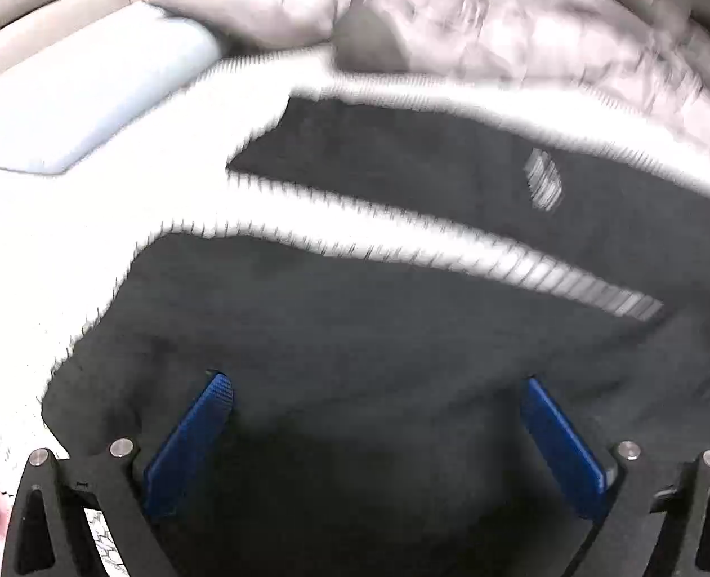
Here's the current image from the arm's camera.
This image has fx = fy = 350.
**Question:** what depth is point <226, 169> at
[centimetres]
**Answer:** 31.6

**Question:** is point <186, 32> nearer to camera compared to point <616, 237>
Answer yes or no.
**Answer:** no

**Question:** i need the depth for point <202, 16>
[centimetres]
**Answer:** 43.5

